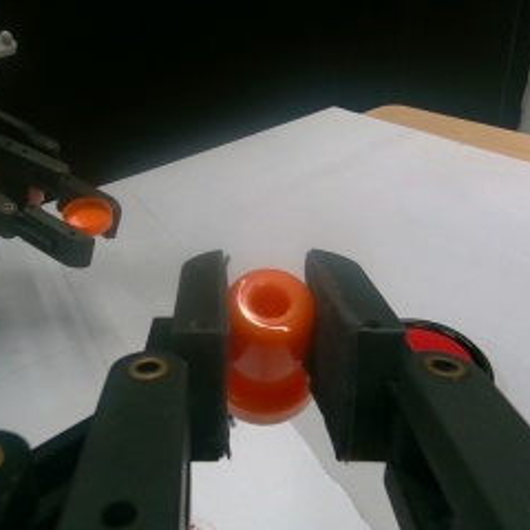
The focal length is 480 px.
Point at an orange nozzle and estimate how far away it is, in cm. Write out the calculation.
Pixel: (87, 213)
Edge pixels: (62, 216), (111, 216)
Size in pixels = 111 - 62 = 49 px
Actual size ≈ 2.6 cm
Depth = focal length × actual size / size in pixels = 480 × 2.6 / 49 = 25.5 cm
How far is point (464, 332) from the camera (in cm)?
26.6
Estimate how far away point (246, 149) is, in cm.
54.9
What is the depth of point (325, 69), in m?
0.909
